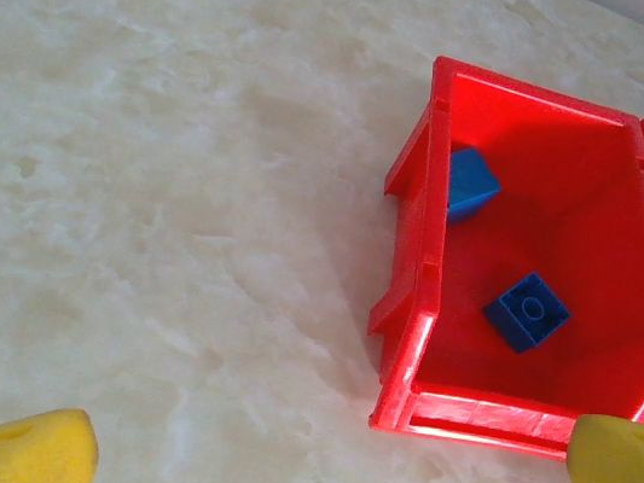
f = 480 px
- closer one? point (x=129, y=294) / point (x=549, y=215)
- Point (x=129, y=294)
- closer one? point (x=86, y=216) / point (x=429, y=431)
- Point (x=429, y=431)
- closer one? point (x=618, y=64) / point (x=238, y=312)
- Point (x=238, y=312)
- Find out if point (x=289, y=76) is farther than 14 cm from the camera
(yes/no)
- Yes
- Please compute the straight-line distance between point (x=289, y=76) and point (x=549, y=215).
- ~19.5 cm
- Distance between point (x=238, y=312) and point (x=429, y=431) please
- ~11.0 cm
